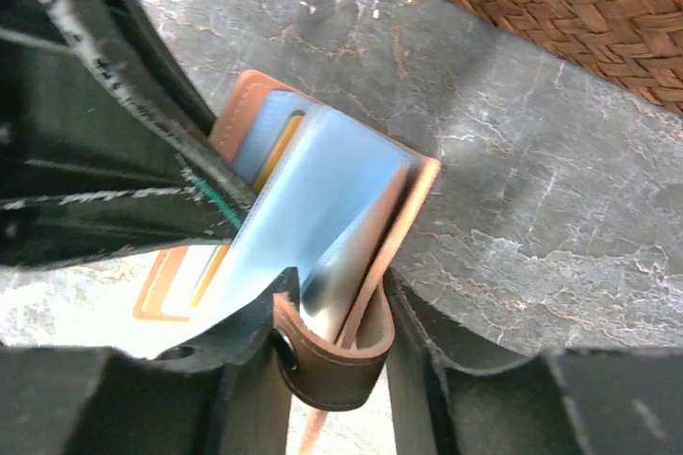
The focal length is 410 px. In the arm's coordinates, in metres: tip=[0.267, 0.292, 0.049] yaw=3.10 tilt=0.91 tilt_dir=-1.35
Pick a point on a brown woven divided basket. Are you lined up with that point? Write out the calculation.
Brown woven divided basket: at (666, 46)
Spot straight below the gripper: (339, 274)
Error right in the image: about 0.097 m
Error up in the image: about 0.067 m
Image right, in the arm's axes = (cos(yaw), sin(yaw)) = (cos(3.10), sin(3.10)) = (-0.999, 0.042)
Image up, in the arm's axes = (-sin(yaw), cos(yaw)) = (-0.042, -0.999)
Move = error right * image right + error up * image up = 0.097 * (-0.999, 0.042) + 0.067 * (-0.042, -0.999) = (-0.100, -0.063) m
Target = tip + move = (0.267, 0.292) + (-0.100, -0.063) = (0.167, 0.229) m
Length of the move = sqrt((-0.100)^2 + (-0.063)^2) = 0.118 m
Lined up (within 0.02 m)? 0.118 >= 0.02, so no
